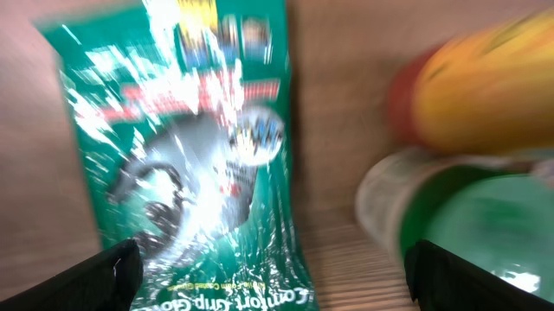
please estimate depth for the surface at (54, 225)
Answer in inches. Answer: 8 inches
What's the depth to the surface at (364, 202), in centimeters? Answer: 18 centimeters
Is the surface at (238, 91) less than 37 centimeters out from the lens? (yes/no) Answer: Yes
